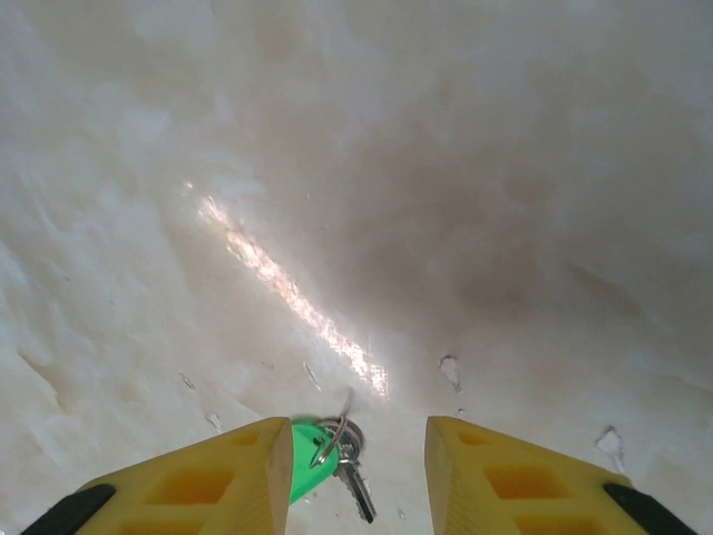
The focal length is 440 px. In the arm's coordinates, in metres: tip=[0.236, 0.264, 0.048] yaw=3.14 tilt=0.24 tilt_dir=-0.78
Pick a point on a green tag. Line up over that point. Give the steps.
Green tag: pixel (310, 439)
Where the gripper would land: (381, 356)
Gap right in the image ≈ -0.022 m
Gap up in the image ≈ -0.030 m
Image right, in the arm's axes = (cos(yaw), sin(yaw)) = (cos(3.14), sin(3.14)) = (-1.000, 0.002)
Image up, in the arm's axes = (-sin(yaw), cos(yaw)) = (-0.002, -1.000)
Move = gap right × image right + gap up × image up = -0.022 × (-1.000, 0.002) + (-0.030) × (-0.002, -1.000) = (0.022, 0.030) m
New position = tip + move = (0.236, 0.264) + (0.022, 0.030) = (0.258, 0.294) m
Distance to move = √(0.022² + 0.030²) = 0.037 m
Already lined up (within 0.02 m)? 0.037 ≥ 0.02, so no
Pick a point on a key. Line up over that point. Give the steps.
Key: pixel (350, 440)
Where the gripper would land: (381, 356)
Gap right in the image ≈ -0.009 m
Gap up in the image ≈ -0.030 m
Image right, in the arm's axes = (cos(yaw), sin(yaw)) = (cos(3.14), sin(3.14)) = (-1.000, 0.002)
Image up, in the arm's axes = (-sin(yaw), cos(yaw)) = (-0.002, -1.000)
Move = gap right × image right + gap up × image up = -0.009 × (-1.000, 0.002) + (-0.030) × (-0.002, -1.000) = (0.009, 0.030) m
New position = tip + move = (0.236, 0.264) + (0.009, 0.030) = (0.245, 0.294) m
Distance to move = √(0.009² + 0.030²) = 0.031 m
Already lined up (within 0.02 m)? 0.031 ≥ 0.02, so no
